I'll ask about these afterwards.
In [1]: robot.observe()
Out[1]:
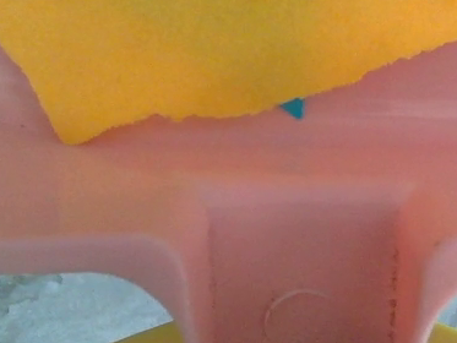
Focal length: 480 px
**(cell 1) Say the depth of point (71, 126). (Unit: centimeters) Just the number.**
7.2

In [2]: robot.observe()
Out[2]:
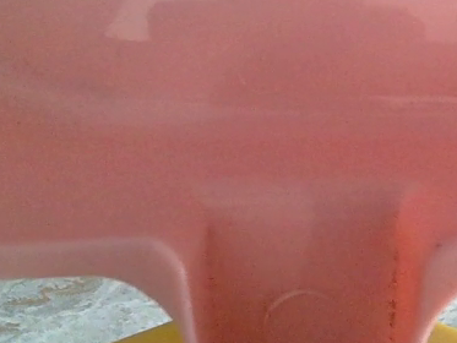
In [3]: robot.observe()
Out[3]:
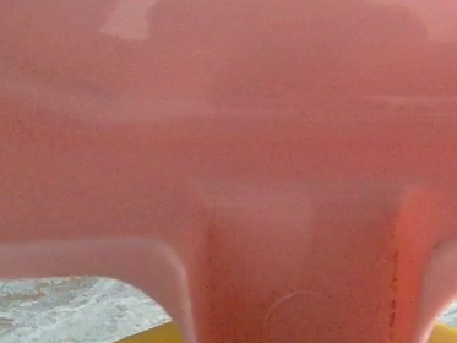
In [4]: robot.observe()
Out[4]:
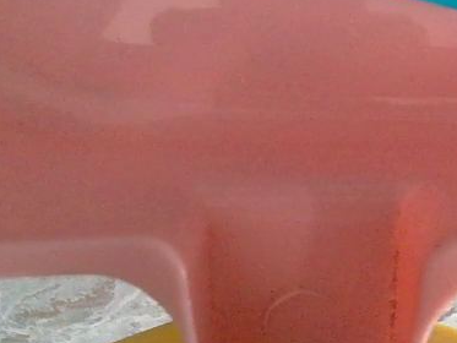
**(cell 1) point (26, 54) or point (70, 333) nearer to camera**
point (26, 54)

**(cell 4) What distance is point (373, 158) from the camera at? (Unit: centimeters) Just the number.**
6.0

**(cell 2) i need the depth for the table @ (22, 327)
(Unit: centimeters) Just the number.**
15.4

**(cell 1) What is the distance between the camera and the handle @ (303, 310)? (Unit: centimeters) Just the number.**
5.6

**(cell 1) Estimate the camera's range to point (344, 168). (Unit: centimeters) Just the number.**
5.8

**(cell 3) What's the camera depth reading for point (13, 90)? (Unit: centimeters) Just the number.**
7.7

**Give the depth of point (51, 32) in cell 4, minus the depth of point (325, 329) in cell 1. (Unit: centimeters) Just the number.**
2.0

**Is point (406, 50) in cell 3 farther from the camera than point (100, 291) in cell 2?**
no

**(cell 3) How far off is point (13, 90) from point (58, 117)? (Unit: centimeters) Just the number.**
0.9

